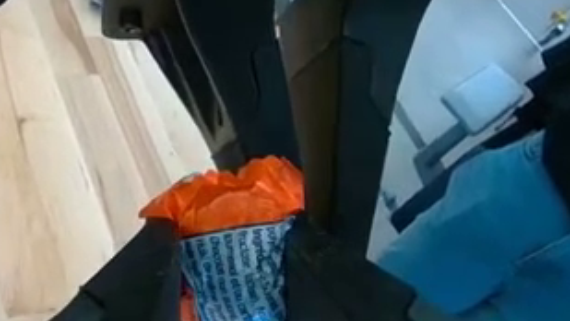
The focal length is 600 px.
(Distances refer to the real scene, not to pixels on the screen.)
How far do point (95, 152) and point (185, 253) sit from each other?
38.9cm

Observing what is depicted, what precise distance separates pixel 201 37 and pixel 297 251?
42 millimetres

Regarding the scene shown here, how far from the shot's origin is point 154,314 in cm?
6.8

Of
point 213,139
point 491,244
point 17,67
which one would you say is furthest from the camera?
point 491,244

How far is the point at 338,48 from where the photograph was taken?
118 mm

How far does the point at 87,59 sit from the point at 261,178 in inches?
17.95

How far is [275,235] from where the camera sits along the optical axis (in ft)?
0.329

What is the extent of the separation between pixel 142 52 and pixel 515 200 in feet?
1.781

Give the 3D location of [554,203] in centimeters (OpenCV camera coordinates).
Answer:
(32.9, 5.3, 81.7)

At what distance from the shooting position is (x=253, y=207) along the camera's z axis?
10.2 centimetres

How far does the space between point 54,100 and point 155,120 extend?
0.094m

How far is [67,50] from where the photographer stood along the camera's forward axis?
509mm

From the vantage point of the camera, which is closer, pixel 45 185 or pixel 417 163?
pixel 45 185

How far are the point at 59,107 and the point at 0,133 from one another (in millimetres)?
60

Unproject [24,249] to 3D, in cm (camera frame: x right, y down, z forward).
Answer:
(-17.5, 6.1, 38.2)

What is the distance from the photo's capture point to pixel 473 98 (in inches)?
47.97

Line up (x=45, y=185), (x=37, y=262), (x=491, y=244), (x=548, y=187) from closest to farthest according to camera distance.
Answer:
1. (x=37, y=262)
2. (x=45, y=185)
3. (x=548, y=187)
4. (x=491, y=244)

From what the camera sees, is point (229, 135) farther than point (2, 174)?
No

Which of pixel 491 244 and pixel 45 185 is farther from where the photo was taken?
pixel 491 244

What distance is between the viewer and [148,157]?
0.495 metres

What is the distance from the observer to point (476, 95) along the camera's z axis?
1.231 metres

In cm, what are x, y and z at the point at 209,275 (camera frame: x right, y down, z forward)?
(-1.3, 1.9, 9.9)

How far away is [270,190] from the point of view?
10.6cm
